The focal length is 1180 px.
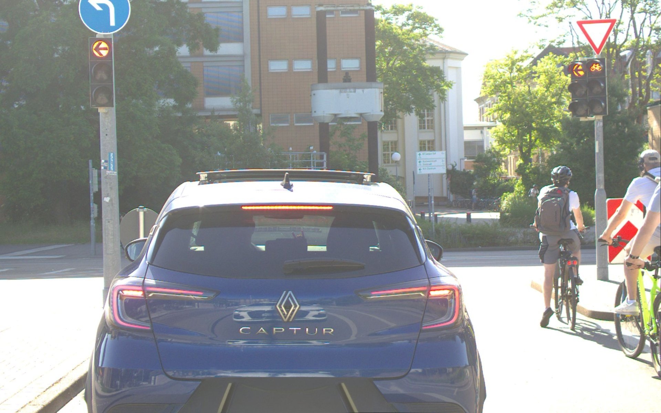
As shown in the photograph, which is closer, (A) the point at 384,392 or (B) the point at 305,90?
(A) the point at 384,392

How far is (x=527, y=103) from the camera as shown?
76.0 m

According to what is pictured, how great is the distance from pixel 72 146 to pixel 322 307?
47.2m

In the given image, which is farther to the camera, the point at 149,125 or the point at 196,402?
the point at 149,125

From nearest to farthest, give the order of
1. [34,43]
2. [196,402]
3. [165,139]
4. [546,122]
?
[196,402] < [34,43] < [165,139] < [546,122]

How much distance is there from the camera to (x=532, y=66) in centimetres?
7840

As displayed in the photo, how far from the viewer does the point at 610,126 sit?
38825 mm

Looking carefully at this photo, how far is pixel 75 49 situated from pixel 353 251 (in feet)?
172

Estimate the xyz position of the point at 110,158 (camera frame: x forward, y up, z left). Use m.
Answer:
(52.86, 1.94, 9.76)

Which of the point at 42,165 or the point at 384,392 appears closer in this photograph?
the point at 384,392

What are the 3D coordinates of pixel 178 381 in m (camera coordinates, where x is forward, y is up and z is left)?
(4.84, -0.73, 0.61)

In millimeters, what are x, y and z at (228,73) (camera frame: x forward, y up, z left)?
(79483, 8647, 6733)

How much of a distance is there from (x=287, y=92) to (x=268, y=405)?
7506 centimetres

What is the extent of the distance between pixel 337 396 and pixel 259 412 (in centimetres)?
33

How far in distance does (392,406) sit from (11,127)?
155 feet

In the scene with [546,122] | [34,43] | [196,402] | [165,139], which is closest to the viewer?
[196,402]

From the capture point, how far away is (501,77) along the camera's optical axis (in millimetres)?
79016

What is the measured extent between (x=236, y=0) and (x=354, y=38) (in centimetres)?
838

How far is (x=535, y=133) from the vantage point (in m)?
76.6

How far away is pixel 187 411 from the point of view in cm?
482

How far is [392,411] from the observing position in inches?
191

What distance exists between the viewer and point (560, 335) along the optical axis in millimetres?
12284

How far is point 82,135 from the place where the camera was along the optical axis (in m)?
50.9
